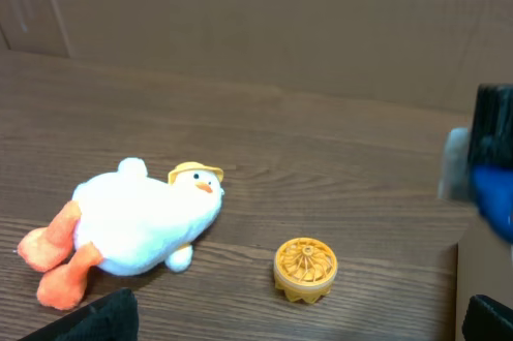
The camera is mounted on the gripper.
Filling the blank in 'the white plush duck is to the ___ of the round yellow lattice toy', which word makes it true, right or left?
left
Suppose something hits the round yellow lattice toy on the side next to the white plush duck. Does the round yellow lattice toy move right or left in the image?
right
